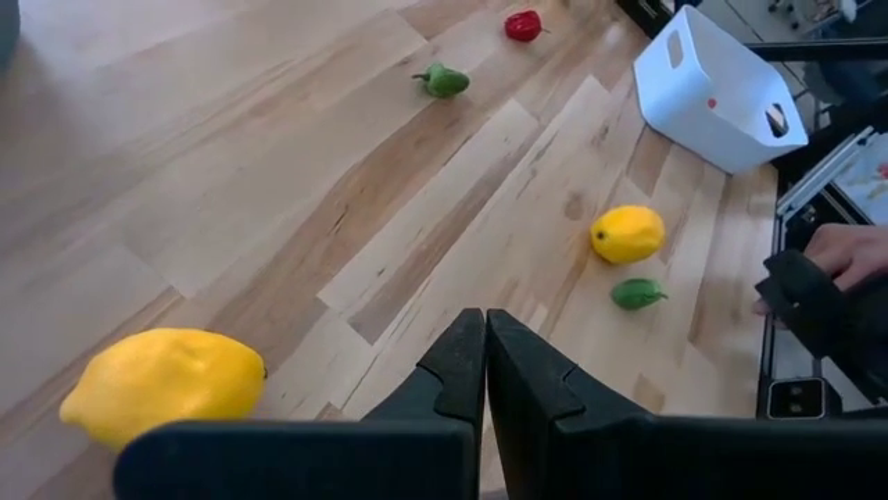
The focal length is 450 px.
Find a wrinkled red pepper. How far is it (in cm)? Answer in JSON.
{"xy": [522, 22], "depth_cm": 45.9}
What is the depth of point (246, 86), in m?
0.29
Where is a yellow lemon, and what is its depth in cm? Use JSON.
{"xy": [627, 229], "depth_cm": 36.1}
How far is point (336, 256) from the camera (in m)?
0.28
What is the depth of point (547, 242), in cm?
36.9
